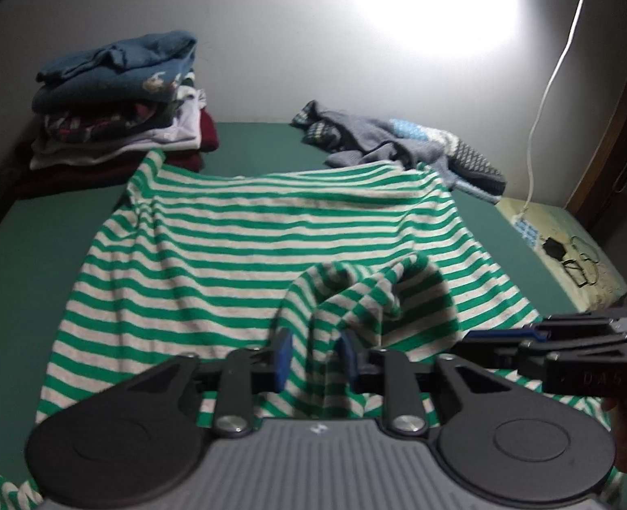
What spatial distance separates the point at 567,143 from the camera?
0.745 meters

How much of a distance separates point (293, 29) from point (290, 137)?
207mm

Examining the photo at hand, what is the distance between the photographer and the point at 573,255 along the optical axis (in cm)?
67.7

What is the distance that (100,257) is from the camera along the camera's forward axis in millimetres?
224

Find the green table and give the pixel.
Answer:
(36,244)

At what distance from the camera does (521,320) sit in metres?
0.263

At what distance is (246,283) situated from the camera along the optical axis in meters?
0.246

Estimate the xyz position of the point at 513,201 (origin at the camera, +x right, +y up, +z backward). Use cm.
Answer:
(65.8, 18.2, -82.8)

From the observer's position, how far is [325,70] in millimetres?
492

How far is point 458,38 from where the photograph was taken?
47.2cm

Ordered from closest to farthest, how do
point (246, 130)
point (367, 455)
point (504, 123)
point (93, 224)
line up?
point (367, 455) → point (93, 224) → point (246, 130) → point (504, 123)

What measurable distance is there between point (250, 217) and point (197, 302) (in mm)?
117

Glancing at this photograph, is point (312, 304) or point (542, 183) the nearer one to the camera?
point (312, 304)

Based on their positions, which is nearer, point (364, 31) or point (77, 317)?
point (77, 317)

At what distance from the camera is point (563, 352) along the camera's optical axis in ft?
0.340

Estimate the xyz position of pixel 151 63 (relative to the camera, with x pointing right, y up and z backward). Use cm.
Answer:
(-19.2, 22.5, -26.4)

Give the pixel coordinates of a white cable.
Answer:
(546, 91)

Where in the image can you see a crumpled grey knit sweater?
[401,150]

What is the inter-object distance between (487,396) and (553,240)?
33.57 inches

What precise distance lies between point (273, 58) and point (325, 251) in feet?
1.292
